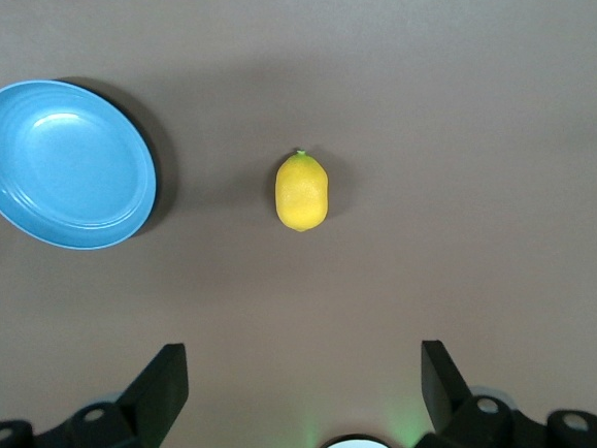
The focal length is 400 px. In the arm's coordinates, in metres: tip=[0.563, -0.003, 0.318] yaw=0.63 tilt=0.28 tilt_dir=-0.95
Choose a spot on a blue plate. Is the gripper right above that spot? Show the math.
Blue plate: at (77, 187)
Spot straight below the gripper: (319, 145)
Gap right in the picture ≈ -0.286 m
Gap up in the picture ≈ -0.045 m
Picture right, in the arm's axes = (cos(yaw), sin(yaw)) = (cos(0.63), sin(0.63)) = (0.808, 0.589)
Picture up, in the arm's axes = (-sin(yaw), cos(yaw)) = (-0.589, 0.808)
Move = gap right × picture right + gap up × picture up = -0.286 × (0.808, 0.589) + (-0.045) × (-0.589, 0.808) = (-0.205, -0.205) m
Goal = tip + move = (0.563, -0.003) + (-0.205, -0.205) = (0.358, -0.208) m
Distance to move = √((-0.205)² + (-0.205)²) = 0.290 m
Lined up (within 0.02 m)? 0.290 ≥ 0.02, so no
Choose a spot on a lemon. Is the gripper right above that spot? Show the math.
Lemon: at (302, 182)
Spot straight below the gripper: (319, 145)
Gap right in the picture ≈ -0.017 m
Gap up in the picture ≈ -0.025 m
Picture right, in the arm's axes = (cos(yaw), sin(yaw)) = (cos(0.63), sin(0.63)) = (0.808, 0.589)
Picture up, in the arm's axes = (-sin(yaw), cos(yaw)) = (-0.589, 0.808)
Move = gap right × picture right + gap up × picture up = -0.017 × (0.808, 0.589) + (-0.025) × (-0.589, 0.808) = (0.001, -0.030) m
Goal = tip + move = (0.563, -0.003) + (0.001, -0.030) = (0.564, -0.033) m
Distance to move = √(0.001² + (-0.030)²) = 0.030 m
Lined up (within 0.02 m)? 0.030 ≥ 0.02, so no
